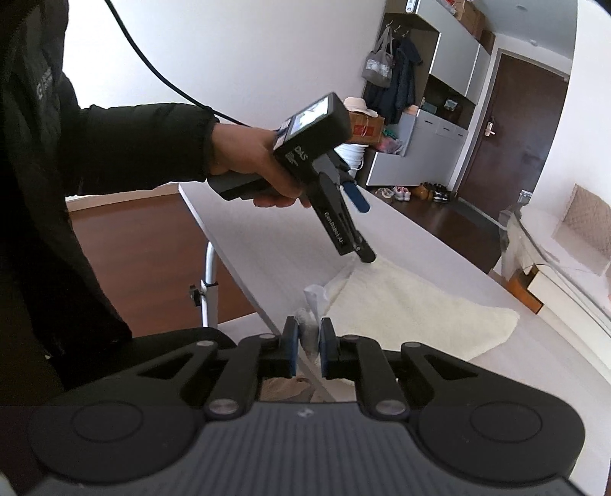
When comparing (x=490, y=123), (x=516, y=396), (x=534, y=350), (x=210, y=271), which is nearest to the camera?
(x=516, y=396)

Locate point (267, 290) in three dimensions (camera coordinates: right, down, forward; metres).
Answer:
(-0.038, 0.033, 0.287)

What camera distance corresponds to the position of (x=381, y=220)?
503 mm

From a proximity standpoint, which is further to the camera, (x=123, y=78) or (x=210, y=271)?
(x=123, y=78)

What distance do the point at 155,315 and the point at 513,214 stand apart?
3.912 ft

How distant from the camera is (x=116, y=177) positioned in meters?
0.27

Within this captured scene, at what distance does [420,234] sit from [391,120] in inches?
84.35

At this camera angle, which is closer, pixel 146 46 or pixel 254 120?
pixel 146 46

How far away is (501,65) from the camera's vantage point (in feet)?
7.20

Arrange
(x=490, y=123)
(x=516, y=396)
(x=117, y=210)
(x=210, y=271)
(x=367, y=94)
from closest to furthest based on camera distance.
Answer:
(x=516, y=396) < (x=210, y=271) < (x=117, y=210) < (x=367, y=94) < (x=490, y=123)

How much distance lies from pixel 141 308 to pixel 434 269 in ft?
3.44

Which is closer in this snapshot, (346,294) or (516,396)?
(516,396)

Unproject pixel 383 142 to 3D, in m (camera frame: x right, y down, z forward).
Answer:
(0.662, -0.971, 2.167)

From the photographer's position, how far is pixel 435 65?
1881 mm

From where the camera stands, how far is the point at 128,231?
135.2 cm

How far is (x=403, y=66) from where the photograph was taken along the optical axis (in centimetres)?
191.7

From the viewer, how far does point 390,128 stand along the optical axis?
2.25 m

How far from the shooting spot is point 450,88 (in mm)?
2460

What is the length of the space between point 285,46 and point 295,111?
51.7cm

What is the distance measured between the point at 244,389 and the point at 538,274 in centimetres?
48.3

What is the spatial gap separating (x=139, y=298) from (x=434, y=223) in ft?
7.54

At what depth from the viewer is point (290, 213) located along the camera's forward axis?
439 mm

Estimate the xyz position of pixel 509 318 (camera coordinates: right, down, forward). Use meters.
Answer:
(0.277, 0.081, 0.305)
